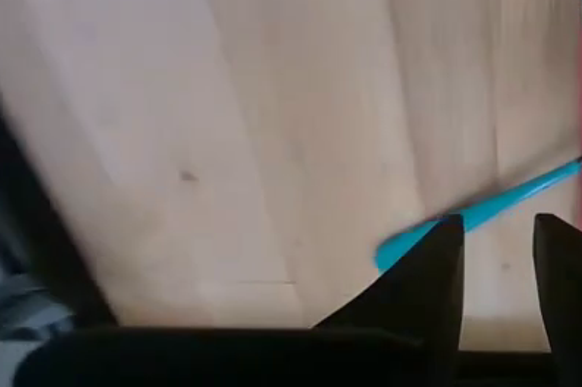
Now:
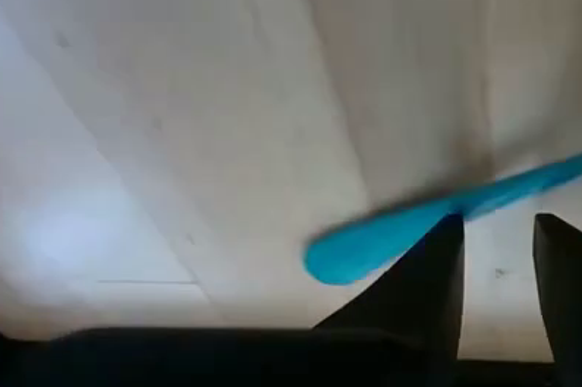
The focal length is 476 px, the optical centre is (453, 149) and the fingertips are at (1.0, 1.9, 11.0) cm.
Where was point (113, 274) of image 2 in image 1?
[236, 276]
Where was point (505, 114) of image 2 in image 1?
[505, 146]
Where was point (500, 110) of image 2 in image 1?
[503, 144]
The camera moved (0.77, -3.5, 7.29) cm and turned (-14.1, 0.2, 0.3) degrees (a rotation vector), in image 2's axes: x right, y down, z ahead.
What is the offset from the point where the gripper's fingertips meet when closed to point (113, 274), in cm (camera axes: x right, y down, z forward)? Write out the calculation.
Same point in image 1: (236, 276)
Lens distortion: small
Without the rotation = (236, 276) rotated by (14.1, -0.2, -0.3) degrees = (242, 157)
Disparity in x = 242 - 113 = 129 px
Pixels from centre = 242 - 453 = -211 px
Depth = (focal length * move right - pixels from centre * move ahead) / disparity = (476 * 0.77 - (-211) * 7.29) / 129 = (366.52 - (-1538.19)) / 129 = 1904.71 / 129 = 14.8 cm
Right of the camera = (x - centre x) * depth / focal length = (113 - 453) * 14.8 / 476 = -10.6 cm
Down from the camera = (y - centre y) * depth / focal length = (274 - 149) * 14.8 / 476 = 3.9 cm
From the fingertips = (right, down, depth) - fingertips = (-10.6, 3.9, 14.8) - (1.0, 1.9, 11.0) = (-11.6, 2.0, 3.8) cm
Between the fingers? no
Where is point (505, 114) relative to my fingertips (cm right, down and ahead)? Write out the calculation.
Same point in image 1: (505, 146)
Lens distortion: small
Without the rotation = (505, 146) rotated by (14.1, -0.2, -0.3) degrees = (505, 26)
Disparity in y = 26 - 114 = -88 px
Pixels from centre = 26 - 149 = -123 px
Depth = (focal length * move down - pixels from centre * move ahead) / disparity = (476 * (-3.5) - (-123) * 7.29) / (-88) = (-1666 - (-896.67)) / (-88) = -769.33 / (-88) = 8.7 cm
Right of the camera = (x - centre x) * depth / focal length = (505 - 453) * 8.7 / 476 = 1.0 cm
Down from the camera = (y - centre y) * depth / focal length = (114 - 149) * 8.7 / 476 = -0.6 cm
From the fingertips = (right, down, depth) - fingertips = (1.0, -0.6, 8.7) - (1.0, 1.9, 11.0) = (0.0, -2.5, -2.3) cm
Between the fingers? no
